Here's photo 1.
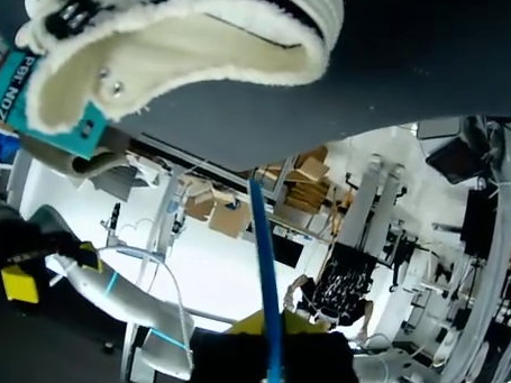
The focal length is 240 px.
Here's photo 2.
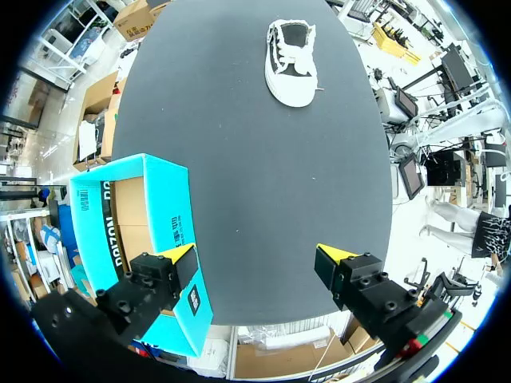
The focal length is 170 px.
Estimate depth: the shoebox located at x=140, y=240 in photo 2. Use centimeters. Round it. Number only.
30
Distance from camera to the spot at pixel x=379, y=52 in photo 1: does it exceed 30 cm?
no
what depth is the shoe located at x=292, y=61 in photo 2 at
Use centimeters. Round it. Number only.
24
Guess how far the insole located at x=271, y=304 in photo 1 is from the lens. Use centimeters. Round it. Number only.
7
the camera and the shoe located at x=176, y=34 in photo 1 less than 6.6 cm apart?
no
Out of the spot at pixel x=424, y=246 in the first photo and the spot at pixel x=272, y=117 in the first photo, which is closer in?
spot at pixel x=272, y=117 in the first photo
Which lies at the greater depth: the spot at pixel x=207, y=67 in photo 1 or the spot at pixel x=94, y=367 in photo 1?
spot at pixel x=94, y=367 in photo 1
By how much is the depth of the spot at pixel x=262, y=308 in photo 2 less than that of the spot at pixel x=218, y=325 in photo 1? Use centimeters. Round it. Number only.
292
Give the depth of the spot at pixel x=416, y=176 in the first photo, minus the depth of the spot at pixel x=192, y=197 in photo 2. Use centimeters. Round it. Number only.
131
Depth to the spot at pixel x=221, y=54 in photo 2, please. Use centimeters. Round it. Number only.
31
